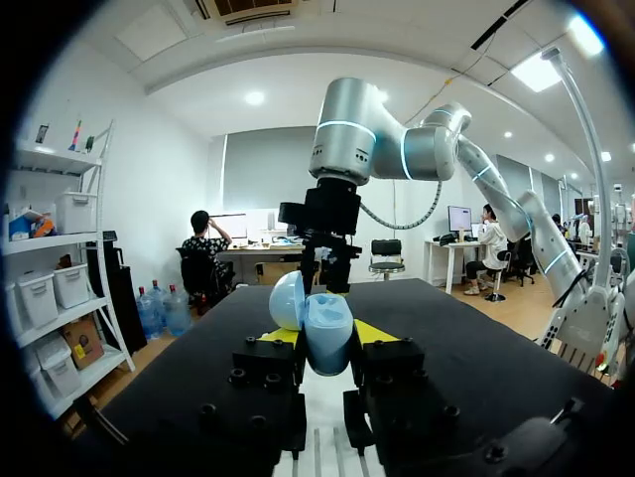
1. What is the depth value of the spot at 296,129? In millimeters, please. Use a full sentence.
The camera sees the spot at 296,129 at a depth of 2794 millimeters.
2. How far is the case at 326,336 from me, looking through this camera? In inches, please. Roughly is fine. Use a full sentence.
The case at 326,336 lies at roughly 4 inches from the camera.
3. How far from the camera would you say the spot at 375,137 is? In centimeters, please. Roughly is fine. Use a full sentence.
The spot at 375,137 lies at roughly 30 centimeters from the camera.
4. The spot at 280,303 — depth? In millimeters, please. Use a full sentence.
Measured from the camera, the spot at 280,303 is 101 millimeters away.
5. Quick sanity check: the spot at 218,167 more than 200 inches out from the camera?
No.
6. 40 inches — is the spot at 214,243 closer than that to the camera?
No.
